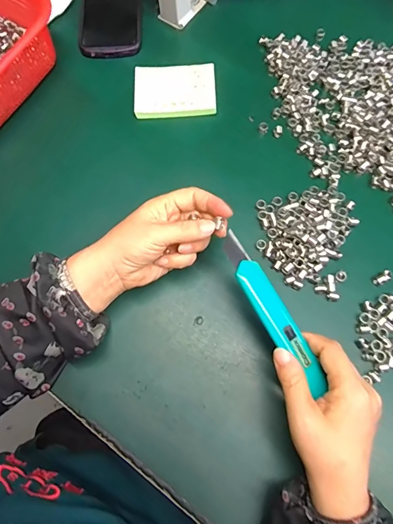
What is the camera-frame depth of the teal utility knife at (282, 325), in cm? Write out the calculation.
Opposite edges: (226, 236), (322, 395)
Real span across the view ≈ 15.0 cm
Span in the image = √((322 − 226)² + (395 − 236)²) = 186 px
Focal length ≈ 370 px
Depth = focal length × real span ÷ span in the image = 370 × 15.0 ÷ 186 = 29.8 cm
